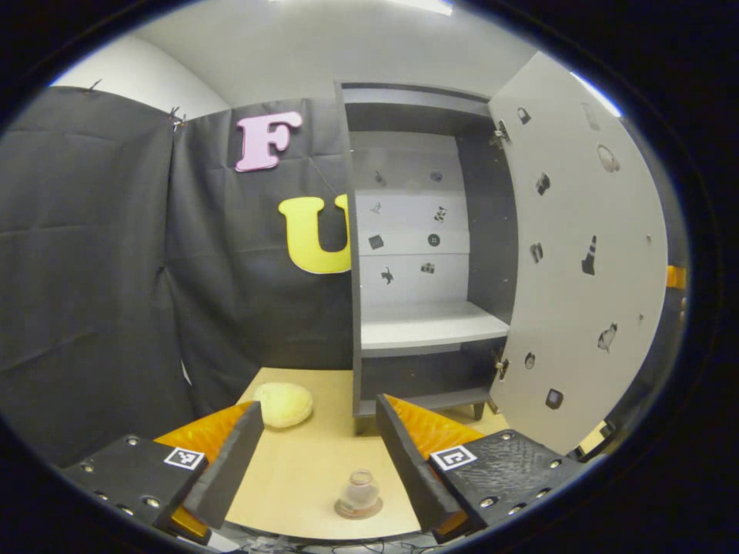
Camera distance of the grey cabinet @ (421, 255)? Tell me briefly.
Seen from the camera, the grey cabinet @ (421, 255) lies at a depth of 75.0cm.
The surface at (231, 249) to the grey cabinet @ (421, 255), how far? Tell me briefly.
Straight-line distance, the surface at (231, 249) to the grey cabinet @ (421, 255): 67.6cm.
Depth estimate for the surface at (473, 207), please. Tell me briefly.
The estimated depth of the surface at (473, 207) from the camera is 68.4cm.
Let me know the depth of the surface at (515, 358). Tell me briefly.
The distance between the lens and the surface at (515, 358) is 45.9cm.
